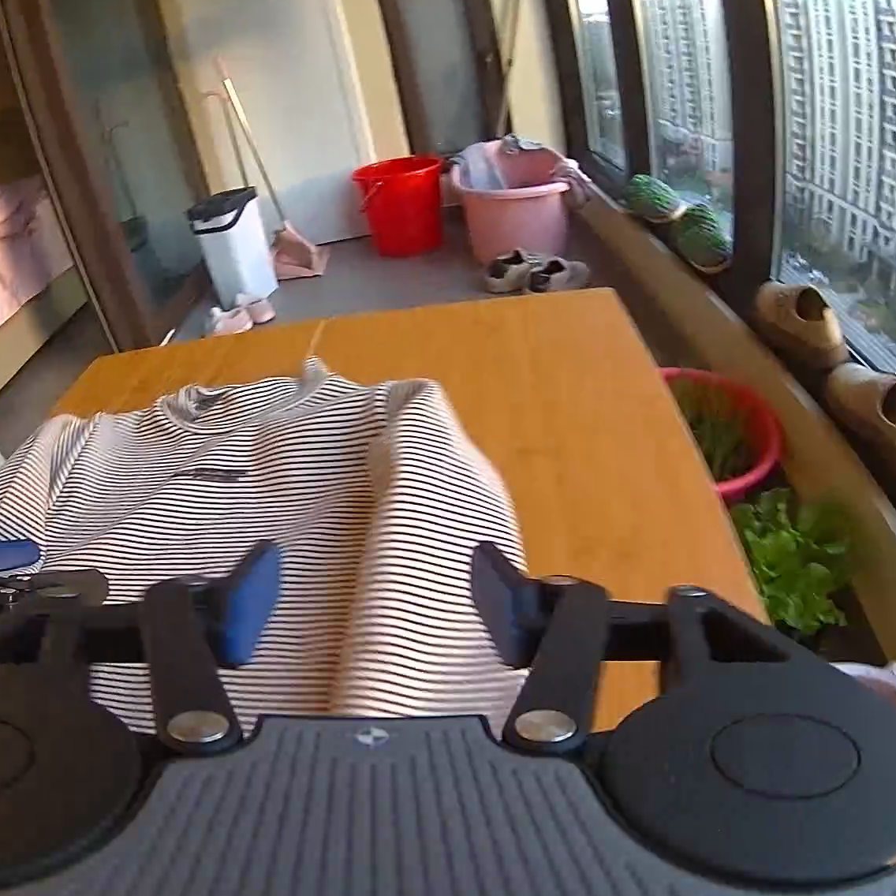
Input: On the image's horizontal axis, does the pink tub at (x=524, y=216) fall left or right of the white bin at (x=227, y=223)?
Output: right
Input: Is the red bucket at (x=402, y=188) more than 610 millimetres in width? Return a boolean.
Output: false
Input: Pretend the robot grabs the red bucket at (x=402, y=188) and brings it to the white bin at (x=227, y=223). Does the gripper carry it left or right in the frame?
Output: left
